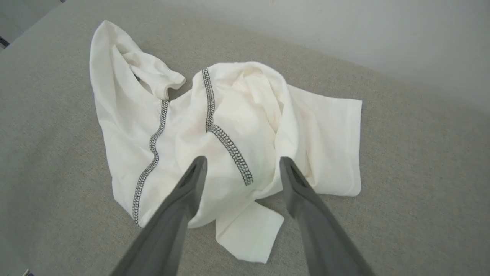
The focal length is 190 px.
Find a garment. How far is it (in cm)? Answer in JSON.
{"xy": [230, 127], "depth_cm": 17.9}
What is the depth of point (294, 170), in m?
0.10
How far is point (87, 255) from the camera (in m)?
0.21
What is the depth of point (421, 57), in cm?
35.3
